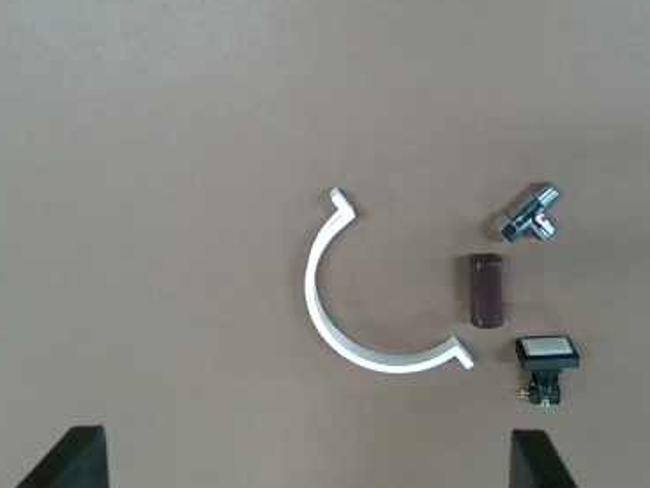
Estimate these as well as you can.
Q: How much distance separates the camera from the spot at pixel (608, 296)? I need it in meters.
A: 0.61 meters
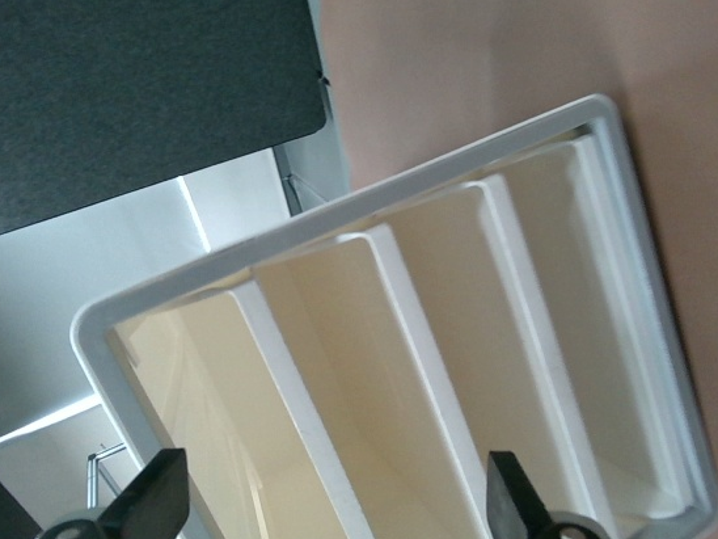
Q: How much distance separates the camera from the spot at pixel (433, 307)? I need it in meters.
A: 0.28 meters
